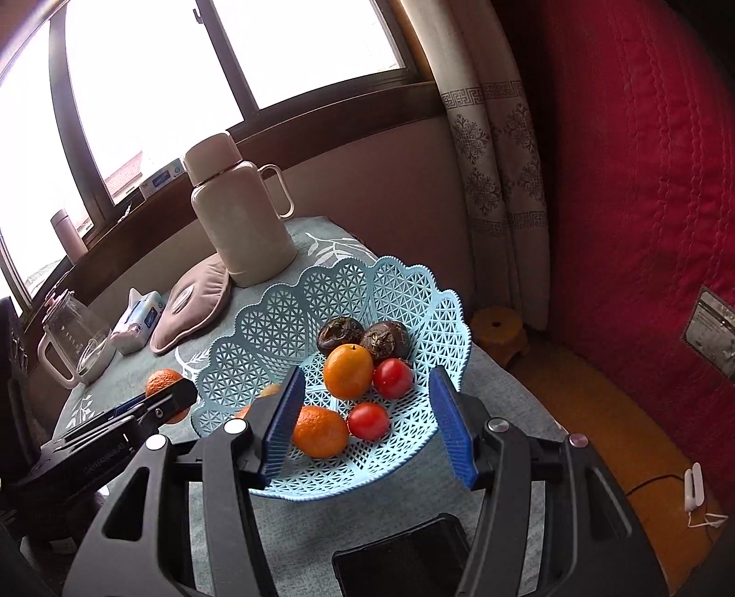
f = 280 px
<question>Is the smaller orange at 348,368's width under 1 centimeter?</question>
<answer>Nope</answer>
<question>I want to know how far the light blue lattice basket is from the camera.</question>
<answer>26.9 centimeters</answer>
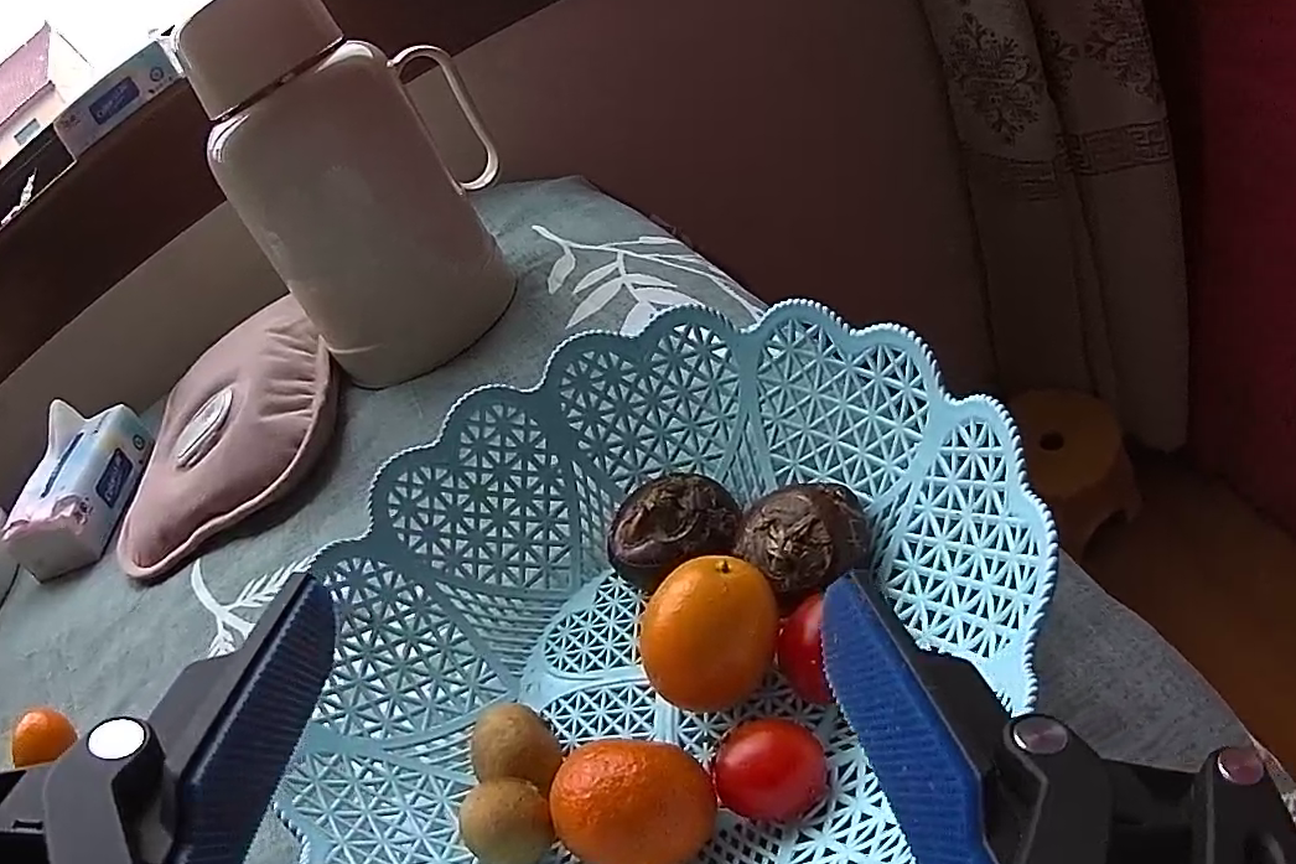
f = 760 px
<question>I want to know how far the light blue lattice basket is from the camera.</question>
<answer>25.9 centimeters</answer>
